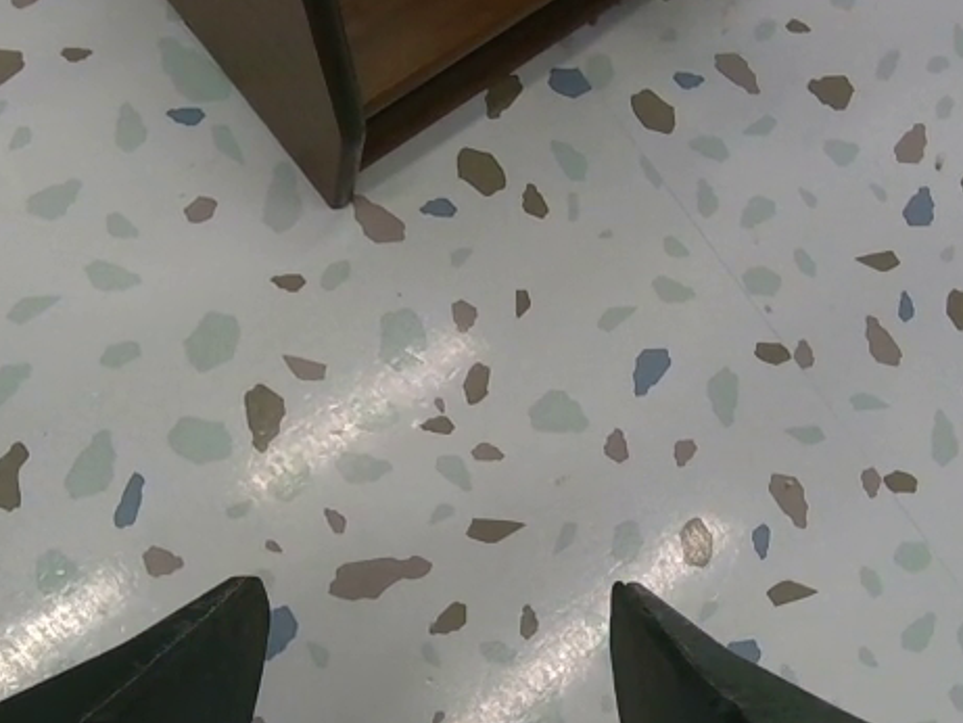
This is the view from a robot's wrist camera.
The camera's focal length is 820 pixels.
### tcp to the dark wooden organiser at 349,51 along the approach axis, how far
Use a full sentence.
In the pointing direction, the distance still to close between the jaws and the dark wooden organiser at 349,51 is 13.2 cm.

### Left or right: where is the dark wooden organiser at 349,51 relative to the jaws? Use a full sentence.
The dark wooden organiser at 349,51 lies to the gripper's left.

